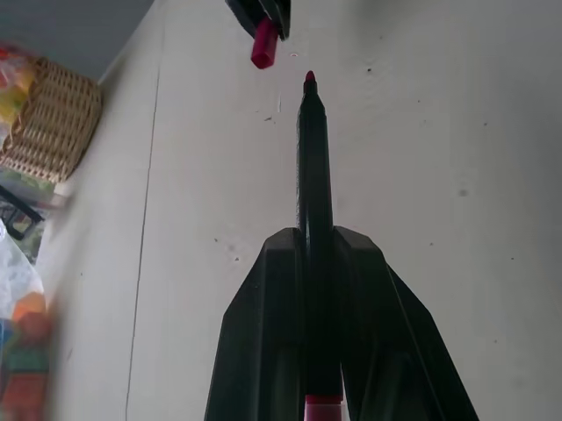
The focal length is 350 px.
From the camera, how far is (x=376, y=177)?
141mm

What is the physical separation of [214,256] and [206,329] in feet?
0.13

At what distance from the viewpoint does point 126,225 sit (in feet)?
1.00

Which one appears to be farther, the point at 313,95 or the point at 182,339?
the point at 182,339

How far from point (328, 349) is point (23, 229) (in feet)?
1.64

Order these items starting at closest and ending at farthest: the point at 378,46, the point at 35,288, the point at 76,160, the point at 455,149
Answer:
the point at 455,149
the point at 378,46
the point at 35,288
the point at 76,160

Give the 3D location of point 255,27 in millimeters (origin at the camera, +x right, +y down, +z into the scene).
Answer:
(-13, -95, 178)

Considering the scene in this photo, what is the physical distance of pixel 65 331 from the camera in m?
0.33

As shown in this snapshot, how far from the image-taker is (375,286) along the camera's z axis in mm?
67

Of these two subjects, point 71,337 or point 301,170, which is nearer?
point 301,170

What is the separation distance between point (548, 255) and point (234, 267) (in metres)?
0.13

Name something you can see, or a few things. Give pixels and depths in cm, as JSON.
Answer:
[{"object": "marker", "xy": [313, 176], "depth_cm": 9.6}, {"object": "cap", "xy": [262, 44], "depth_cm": 17.5}]

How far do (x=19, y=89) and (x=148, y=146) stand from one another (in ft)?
0.86

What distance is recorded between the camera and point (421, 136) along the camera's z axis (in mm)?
133

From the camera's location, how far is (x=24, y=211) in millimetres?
425

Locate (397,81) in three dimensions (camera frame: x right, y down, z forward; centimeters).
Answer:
(5.0, -5.7, 15.0)

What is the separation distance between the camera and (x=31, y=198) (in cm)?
43.5

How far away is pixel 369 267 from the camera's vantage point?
2.78 inches
